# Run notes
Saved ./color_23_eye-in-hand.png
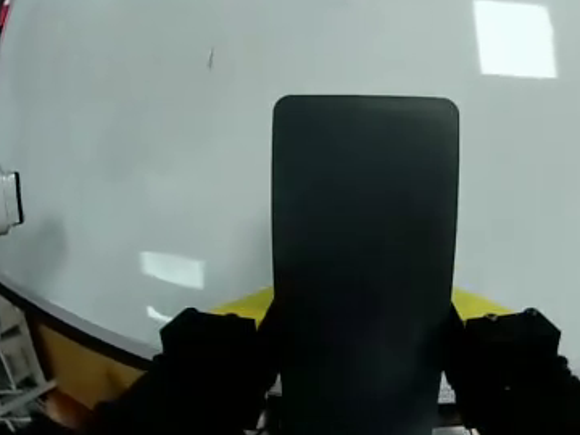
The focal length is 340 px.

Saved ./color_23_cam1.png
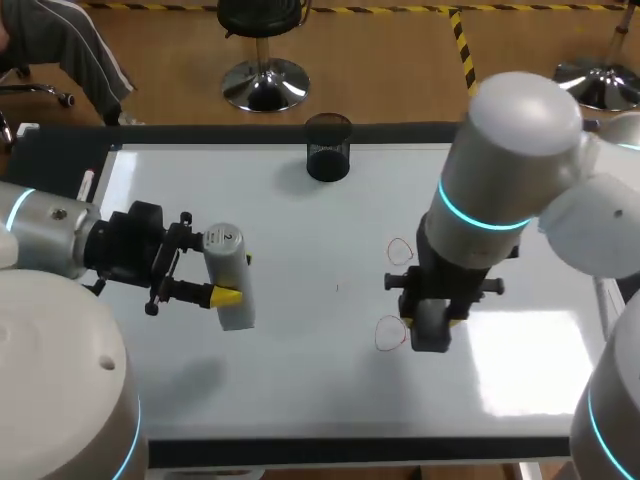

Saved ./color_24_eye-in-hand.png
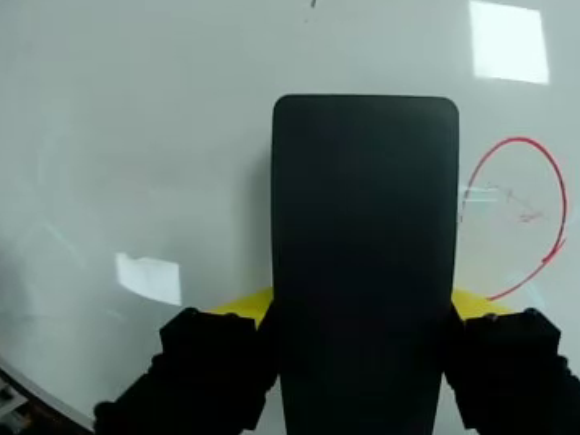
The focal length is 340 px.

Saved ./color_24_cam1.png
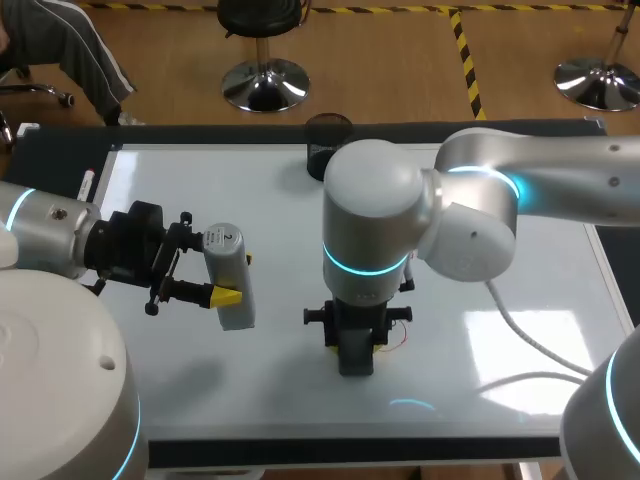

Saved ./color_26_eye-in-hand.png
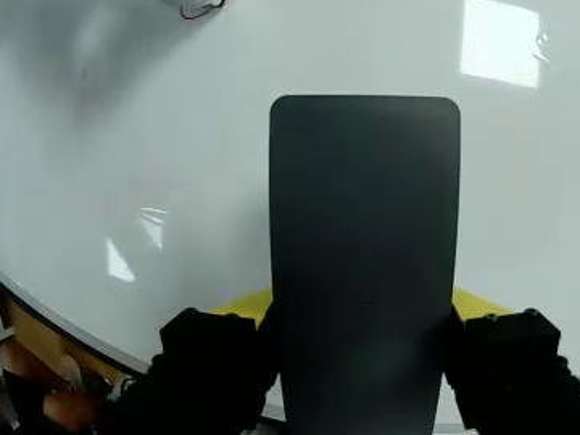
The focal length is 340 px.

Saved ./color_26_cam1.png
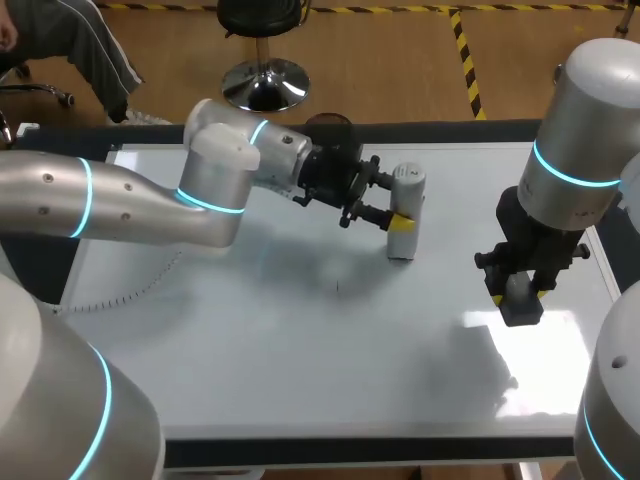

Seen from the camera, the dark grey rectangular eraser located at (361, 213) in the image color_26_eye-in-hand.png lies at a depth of 8.5 centimeters.
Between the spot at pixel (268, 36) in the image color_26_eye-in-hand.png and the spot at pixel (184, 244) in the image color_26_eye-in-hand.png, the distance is 14.9 centimeters.
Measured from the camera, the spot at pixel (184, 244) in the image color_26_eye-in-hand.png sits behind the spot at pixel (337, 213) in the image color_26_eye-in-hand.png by 14.4 centimeters.
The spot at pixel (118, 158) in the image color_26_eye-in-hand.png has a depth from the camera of 23.3 centimeters.
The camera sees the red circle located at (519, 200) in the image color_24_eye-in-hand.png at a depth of 10.5 centimeters.
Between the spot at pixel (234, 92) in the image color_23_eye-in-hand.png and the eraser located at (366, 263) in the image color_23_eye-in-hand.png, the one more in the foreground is the eraser located at (366, 263) in the image color_23_eye-in-hand.png.
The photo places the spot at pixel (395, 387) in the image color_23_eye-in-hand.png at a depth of 9.1 centimeters.
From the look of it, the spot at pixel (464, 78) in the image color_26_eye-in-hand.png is 16.9 centimeters from the camera.
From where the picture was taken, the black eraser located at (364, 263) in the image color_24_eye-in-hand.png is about 8.4 centimeters away.
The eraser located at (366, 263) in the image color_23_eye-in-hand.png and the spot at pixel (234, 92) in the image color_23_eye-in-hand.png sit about 17.5 centimeters from each other.
